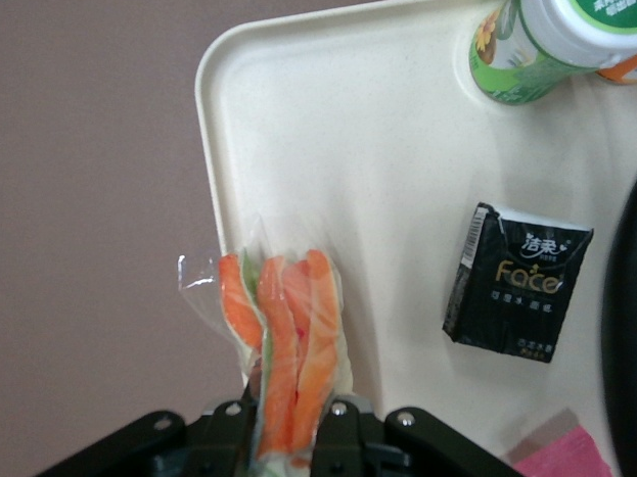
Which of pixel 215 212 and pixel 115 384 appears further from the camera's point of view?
pixel 115 384

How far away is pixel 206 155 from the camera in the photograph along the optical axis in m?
0.21

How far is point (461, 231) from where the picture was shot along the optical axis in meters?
0.22

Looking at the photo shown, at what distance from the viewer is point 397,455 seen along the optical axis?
9.8cm

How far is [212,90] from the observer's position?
0.702ft

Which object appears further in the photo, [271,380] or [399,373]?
[399,373]

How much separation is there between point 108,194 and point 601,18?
23.9cm

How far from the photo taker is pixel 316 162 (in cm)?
21.7

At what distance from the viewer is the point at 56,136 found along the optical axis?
0.736ft

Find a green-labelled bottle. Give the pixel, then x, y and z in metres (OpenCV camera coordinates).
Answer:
(542, 41), at (0.080, -0.071, 0.140)

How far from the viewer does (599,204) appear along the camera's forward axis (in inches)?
8.34

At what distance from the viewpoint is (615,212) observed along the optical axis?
0.21m

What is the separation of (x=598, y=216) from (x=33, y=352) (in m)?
0.34

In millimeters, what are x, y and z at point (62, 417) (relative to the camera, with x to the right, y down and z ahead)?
(-158, 111, 241)

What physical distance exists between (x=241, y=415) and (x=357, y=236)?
5.12 inches

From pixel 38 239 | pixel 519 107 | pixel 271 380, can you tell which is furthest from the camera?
pixel 38 239

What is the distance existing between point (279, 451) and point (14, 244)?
0.710 feet

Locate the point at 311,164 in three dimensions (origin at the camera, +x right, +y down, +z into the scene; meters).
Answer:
(-0.004, -0.040, 0.217)

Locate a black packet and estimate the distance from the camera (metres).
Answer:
[516,281], 0.189 metres
